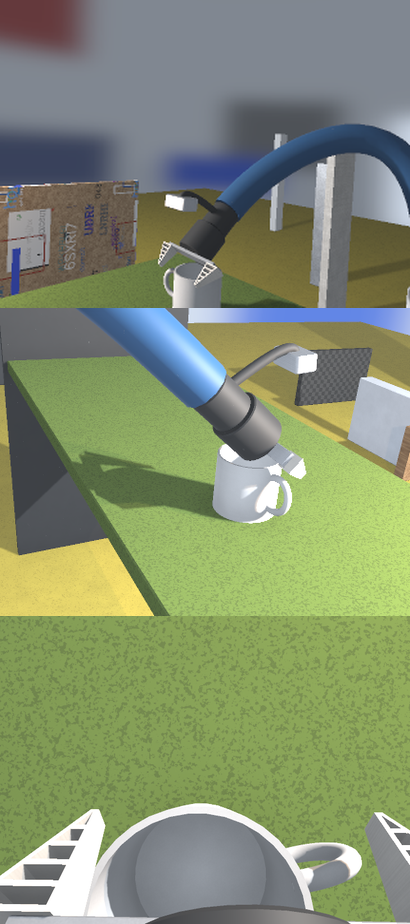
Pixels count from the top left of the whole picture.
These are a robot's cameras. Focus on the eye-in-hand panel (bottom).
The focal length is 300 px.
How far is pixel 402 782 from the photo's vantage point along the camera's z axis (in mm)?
203

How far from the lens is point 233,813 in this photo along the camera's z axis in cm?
11.9

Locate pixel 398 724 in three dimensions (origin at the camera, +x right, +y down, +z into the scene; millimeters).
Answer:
(135, -31, 207)

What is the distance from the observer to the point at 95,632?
0.215m

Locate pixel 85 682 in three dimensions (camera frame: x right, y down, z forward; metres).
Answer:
(-0.085, -0.062, 0.211)

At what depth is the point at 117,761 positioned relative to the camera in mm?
205

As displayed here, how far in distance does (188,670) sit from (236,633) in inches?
1.73

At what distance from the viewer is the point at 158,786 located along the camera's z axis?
204 millimetres

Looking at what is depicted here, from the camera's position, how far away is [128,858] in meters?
0.165

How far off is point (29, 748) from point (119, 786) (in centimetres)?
6.9

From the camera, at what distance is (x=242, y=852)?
195mm

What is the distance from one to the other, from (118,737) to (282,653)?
13.0 centimetres

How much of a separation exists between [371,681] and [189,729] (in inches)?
5.23

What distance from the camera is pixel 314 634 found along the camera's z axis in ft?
0.702
